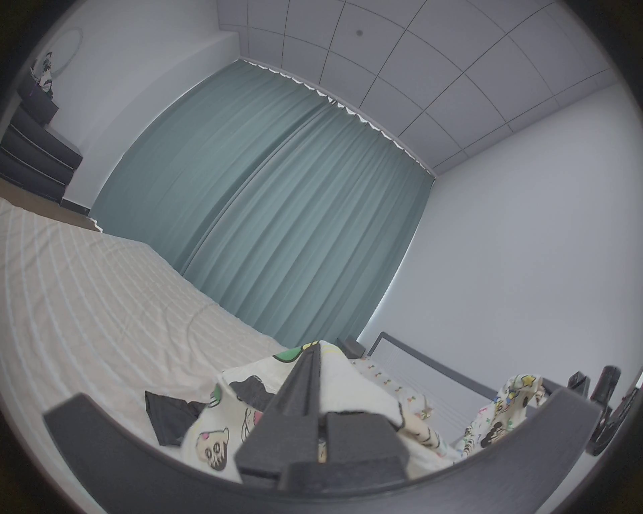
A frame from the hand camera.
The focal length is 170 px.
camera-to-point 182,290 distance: 0.87m
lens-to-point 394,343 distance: 1.10m
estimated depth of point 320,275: 1.54m
